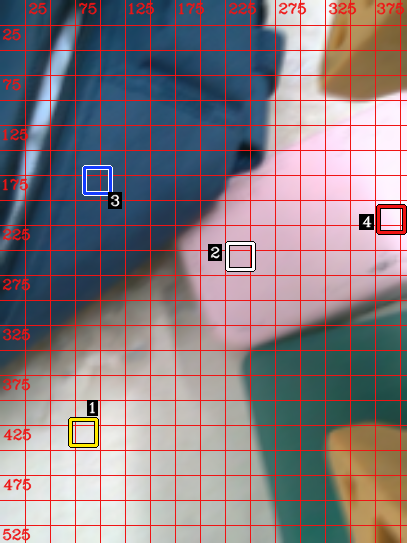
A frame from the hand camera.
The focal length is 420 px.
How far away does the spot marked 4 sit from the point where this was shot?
0.142 m
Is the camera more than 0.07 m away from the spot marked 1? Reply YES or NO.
YES
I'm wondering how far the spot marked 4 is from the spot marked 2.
0.052 m
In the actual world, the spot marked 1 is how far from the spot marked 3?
0.101 m
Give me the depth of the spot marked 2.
0.151 m
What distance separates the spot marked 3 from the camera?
0.134 m
